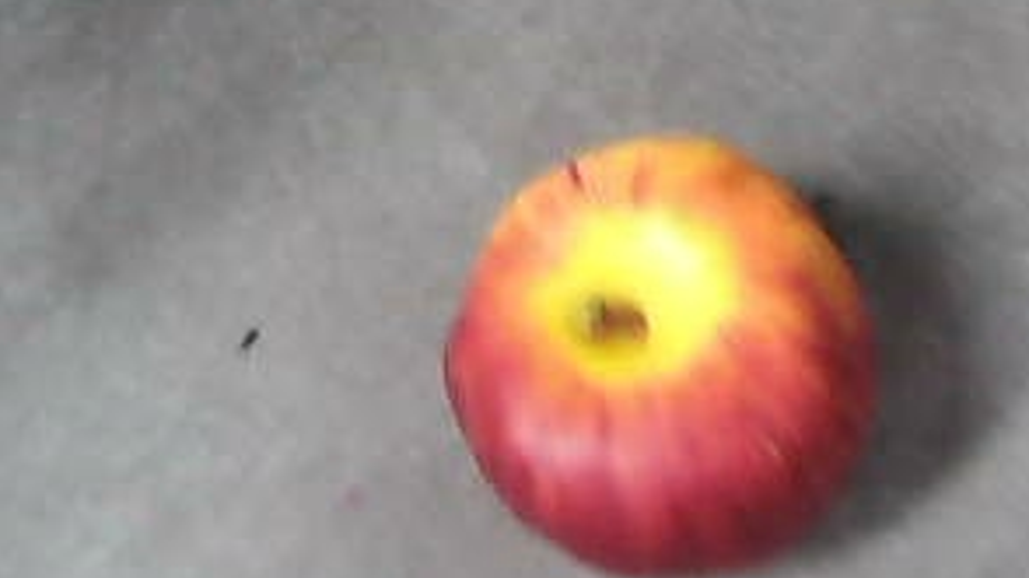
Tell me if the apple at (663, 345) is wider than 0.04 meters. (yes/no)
Yes
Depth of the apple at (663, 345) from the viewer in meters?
0.245
